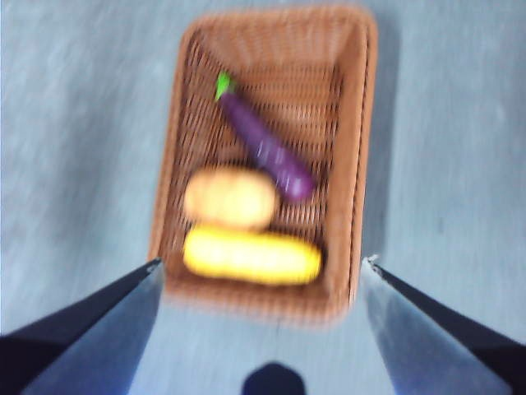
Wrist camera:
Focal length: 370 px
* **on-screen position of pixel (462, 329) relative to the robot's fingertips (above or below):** Below
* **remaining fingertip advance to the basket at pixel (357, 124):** 8.3 inches
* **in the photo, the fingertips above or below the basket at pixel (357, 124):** Below
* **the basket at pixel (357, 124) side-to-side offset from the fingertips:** Right: 3.1 inches
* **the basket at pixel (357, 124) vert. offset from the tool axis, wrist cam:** Up: 0.5 inches
